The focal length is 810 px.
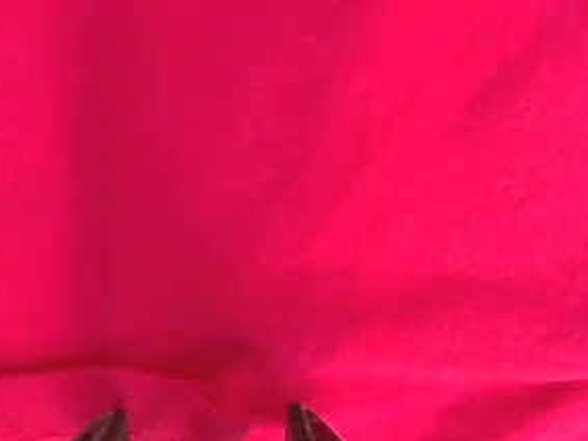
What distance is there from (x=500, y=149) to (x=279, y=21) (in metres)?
0.041

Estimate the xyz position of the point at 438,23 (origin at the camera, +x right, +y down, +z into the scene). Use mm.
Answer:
(21, -28, 125)

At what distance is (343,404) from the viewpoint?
6.02 inches

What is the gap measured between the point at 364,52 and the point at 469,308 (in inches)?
1.94

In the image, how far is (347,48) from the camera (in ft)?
0.412

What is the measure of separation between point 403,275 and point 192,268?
3.6 centimetres

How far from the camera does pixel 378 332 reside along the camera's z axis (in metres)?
0.146

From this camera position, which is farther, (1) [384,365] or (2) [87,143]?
(1) [384,365]

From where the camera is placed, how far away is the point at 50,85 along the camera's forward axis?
12.3 centimetres

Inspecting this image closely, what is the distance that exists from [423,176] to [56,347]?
2.76 inches

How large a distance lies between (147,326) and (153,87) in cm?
4.3

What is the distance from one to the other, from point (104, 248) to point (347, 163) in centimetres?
4.2

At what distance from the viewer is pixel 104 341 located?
0.465ft

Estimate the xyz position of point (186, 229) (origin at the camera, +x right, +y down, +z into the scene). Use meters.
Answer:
(-0.018, 0.002, 0.135)

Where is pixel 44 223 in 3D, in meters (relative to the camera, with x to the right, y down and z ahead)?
(-0.041, 0.000, 0.132)

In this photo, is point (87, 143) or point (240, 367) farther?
point (240, 367)

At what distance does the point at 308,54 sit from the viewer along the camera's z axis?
0.125 m

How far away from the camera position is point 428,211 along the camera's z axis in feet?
0.452

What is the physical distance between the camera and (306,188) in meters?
0.134

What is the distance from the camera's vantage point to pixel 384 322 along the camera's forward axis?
0.146 meters
